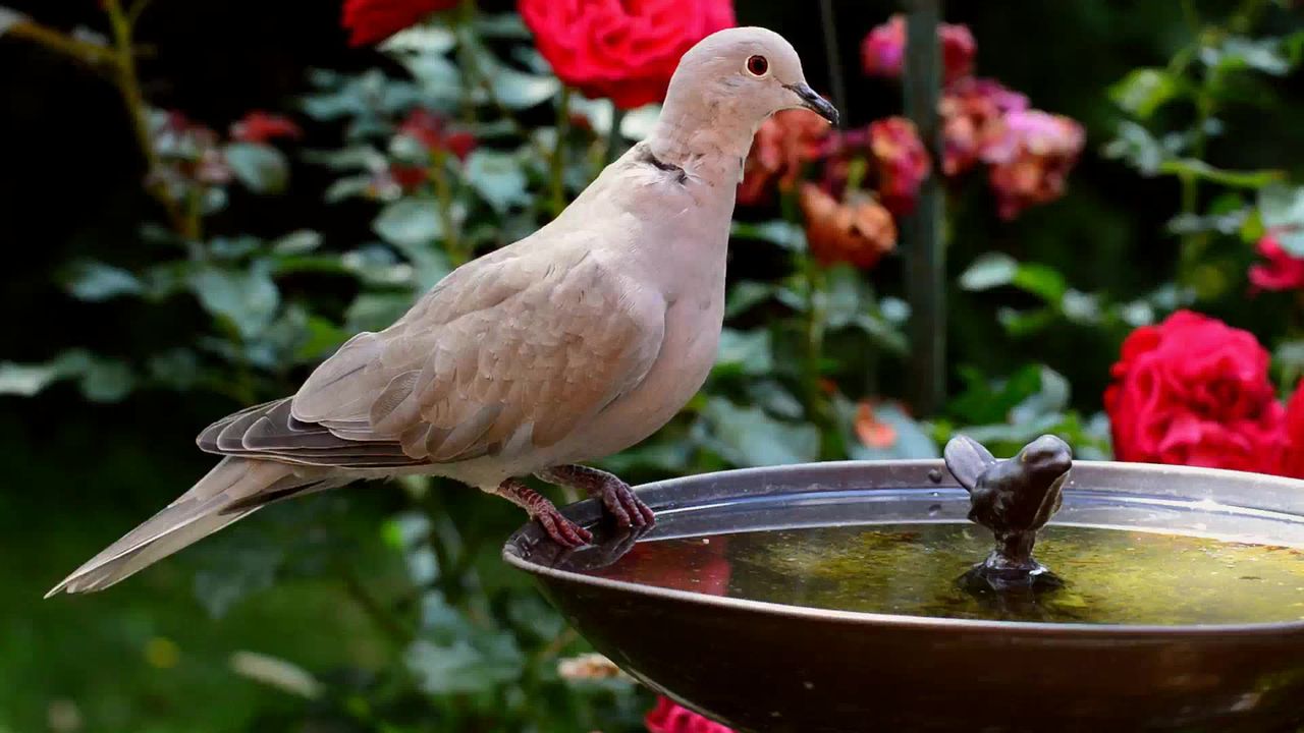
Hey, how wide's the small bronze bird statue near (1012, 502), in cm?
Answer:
3.9 cm.
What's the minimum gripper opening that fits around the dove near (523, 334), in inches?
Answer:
4.3 in.
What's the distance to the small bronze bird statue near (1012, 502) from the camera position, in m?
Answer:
0.722 m.
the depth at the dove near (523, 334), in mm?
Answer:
827 mm.
